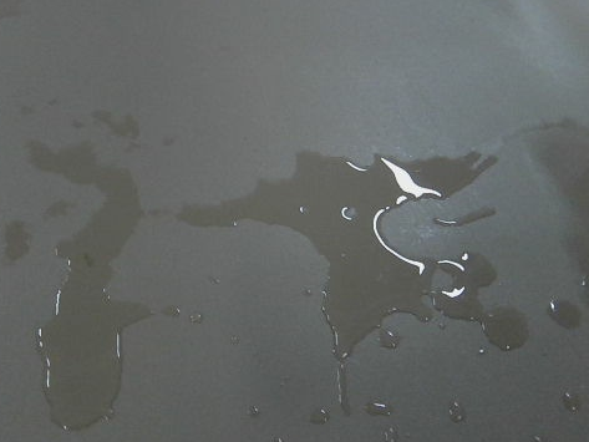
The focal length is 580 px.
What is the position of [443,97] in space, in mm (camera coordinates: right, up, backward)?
(99, 82, -389)

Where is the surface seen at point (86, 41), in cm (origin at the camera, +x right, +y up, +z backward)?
(-13.3, 11.5, -36.1)

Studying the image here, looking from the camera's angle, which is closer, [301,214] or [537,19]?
[301,214]

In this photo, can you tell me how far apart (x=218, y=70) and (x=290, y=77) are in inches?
1.85

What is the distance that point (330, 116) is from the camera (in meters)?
0.361

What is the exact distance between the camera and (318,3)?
0.423 meters

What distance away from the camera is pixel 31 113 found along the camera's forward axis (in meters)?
0.322

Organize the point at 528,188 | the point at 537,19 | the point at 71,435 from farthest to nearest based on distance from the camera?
the point at 537,19
the point at 528,188
the point at 71,435

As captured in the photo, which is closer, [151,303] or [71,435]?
[71,435]

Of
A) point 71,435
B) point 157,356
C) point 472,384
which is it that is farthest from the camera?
point 472,384

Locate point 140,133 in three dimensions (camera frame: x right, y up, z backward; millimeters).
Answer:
(-89, 50, -327)

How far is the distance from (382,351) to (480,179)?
133 millimetres

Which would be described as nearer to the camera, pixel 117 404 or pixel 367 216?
pixel 117 404

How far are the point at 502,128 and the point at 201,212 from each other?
20.7cm

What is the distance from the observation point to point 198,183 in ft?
1.035

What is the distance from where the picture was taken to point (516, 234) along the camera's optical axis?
335 mm

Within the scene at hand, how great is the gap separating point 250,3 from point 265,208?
0.179 meters

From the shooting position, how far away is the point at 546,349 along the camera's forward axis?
0.978 ft

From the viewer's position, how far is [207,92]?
0.354 m

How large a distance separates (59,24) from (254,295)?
22.7 cm

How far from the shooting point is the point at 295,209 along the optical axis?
31.8 cm

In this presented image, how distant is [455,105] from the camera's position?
1.269 feet

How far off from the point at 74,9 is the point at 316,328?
0.266 meters
